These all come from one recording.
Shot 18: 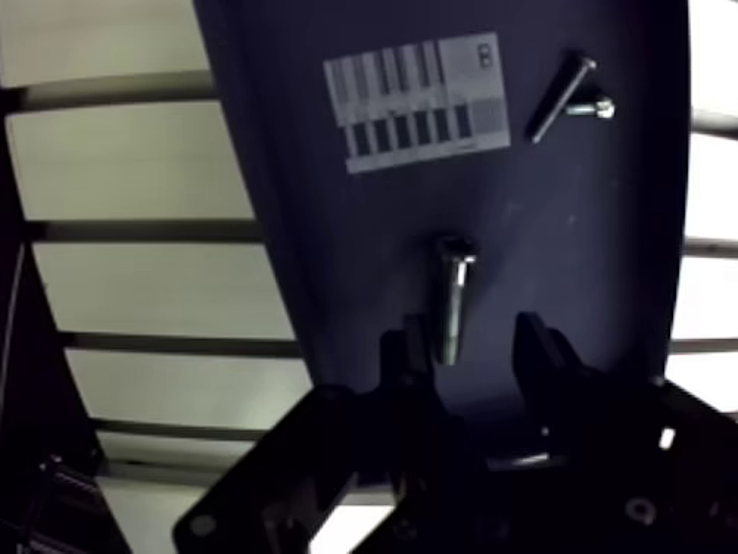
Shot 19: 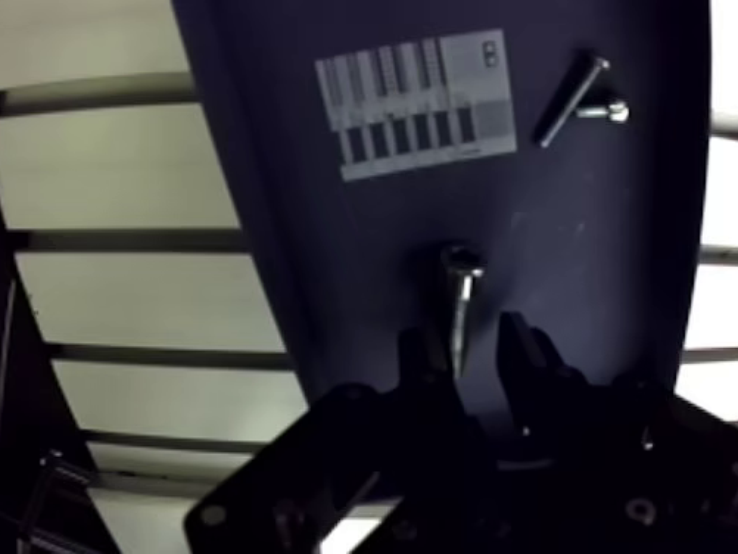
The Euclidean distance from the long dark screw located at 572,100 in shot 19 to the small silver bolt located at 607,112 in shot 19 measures eleven millimetres.
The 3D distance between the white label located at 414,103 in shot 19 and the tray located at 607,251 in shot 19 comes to eighty-one millimetres.
